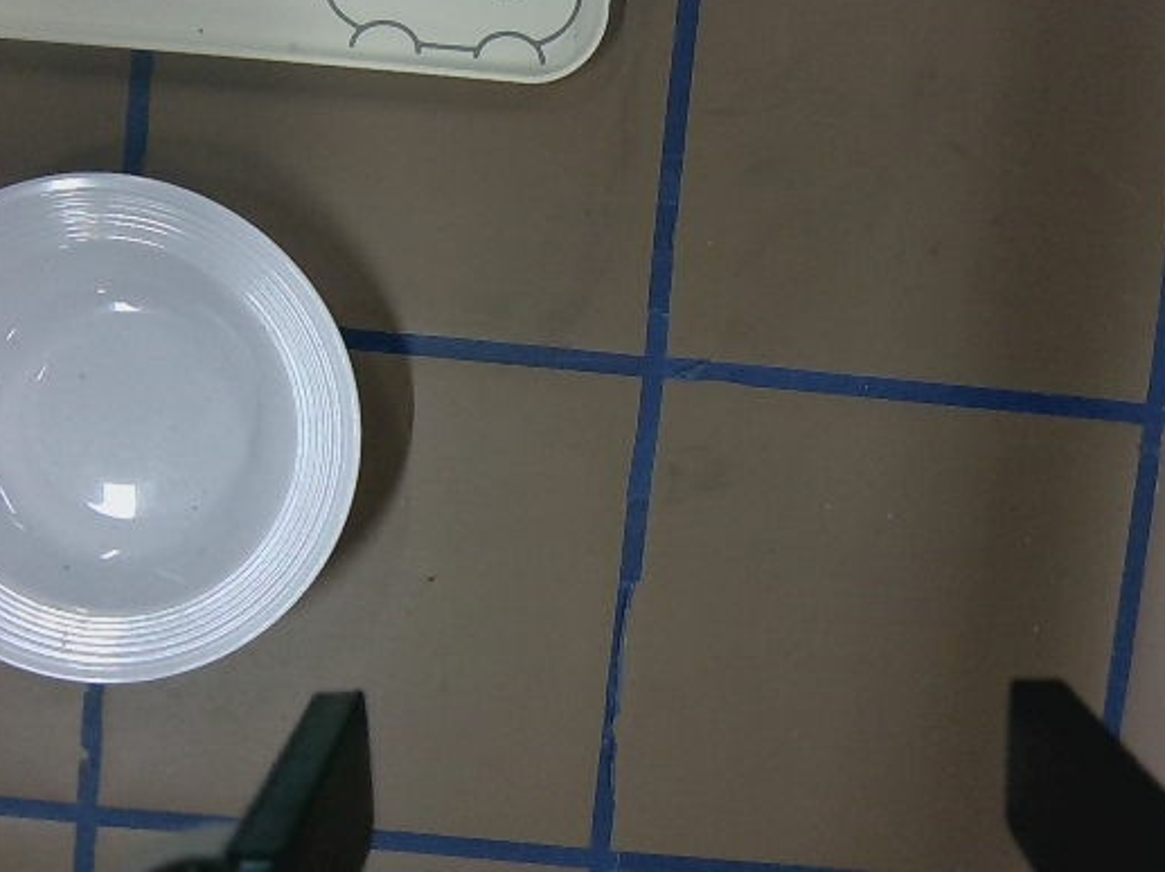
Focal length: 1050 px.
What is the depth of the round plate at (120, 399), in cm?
46.6
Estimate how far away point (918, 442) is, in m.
0.498
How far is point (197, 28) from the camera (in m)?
0.474
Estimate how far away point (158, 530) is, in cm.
48.7
